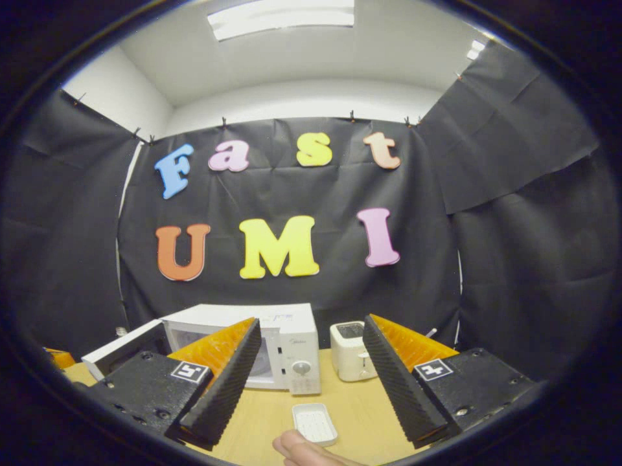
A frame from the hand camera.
How far is point (x=350, y=145) to point (x=209, y=184), in metres?
0.824 meters
In this picture, how far from the camera is point (x=209, y=184), in metres?
0.976 meters
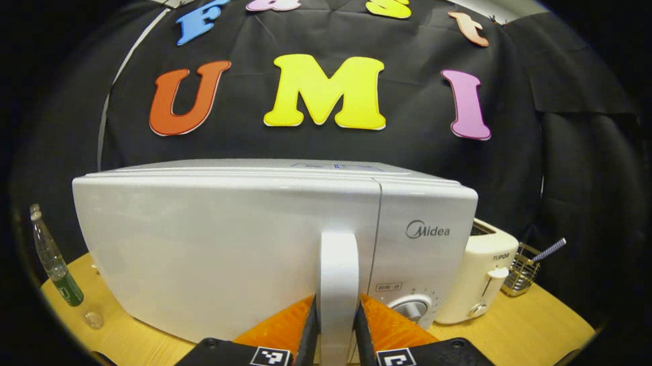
How far is point (x=352, y=97) to point (x=508, y=144), in metres?
0.543 meters
In this picture, how far from the camera is point (x=283, y=86), in metres?
0.552 meters
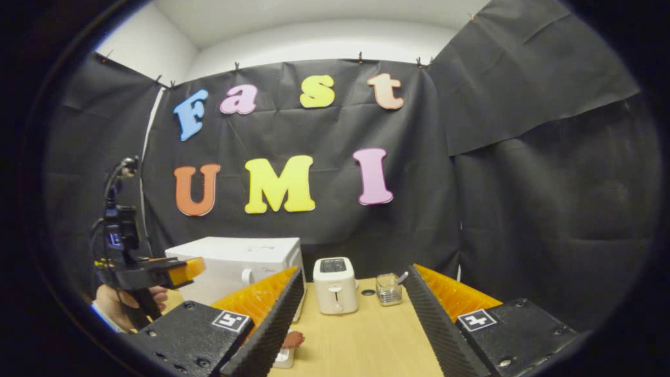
How far is point (x=332, y=78) to point (x=257, y=175), in metres?
0.767 meters
In this picture, how far from the camera is point (x=387, y=330), in metres?
0.428 meters
